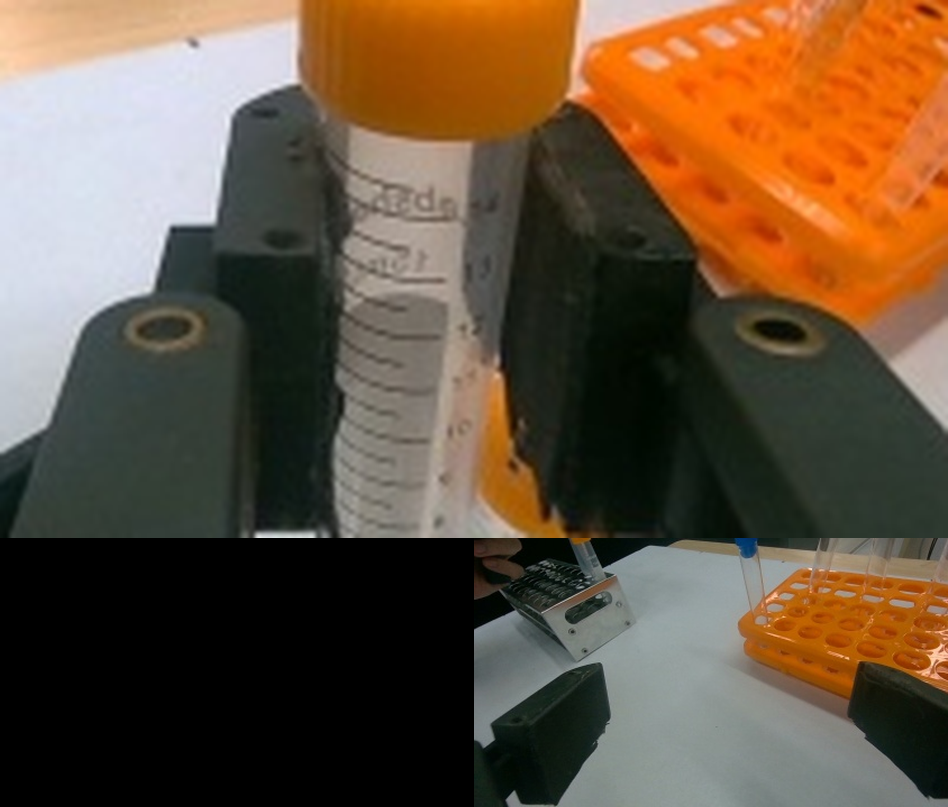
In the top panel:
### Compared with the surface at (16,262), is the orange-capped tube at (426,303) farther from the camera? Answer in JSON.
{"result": false}

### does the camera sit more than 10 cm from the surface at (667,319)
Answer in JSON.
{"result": false}

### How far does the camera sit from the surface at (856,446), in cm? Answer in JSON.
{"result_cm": 6.8}

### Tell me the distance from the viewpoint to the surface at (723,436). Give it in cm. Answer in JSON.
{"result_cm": 7.3}

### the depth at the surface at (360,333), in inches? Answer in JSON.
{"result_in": 3.8}

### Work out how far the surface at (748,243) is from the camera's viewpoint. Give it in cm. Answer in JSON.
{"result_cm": 35.8}

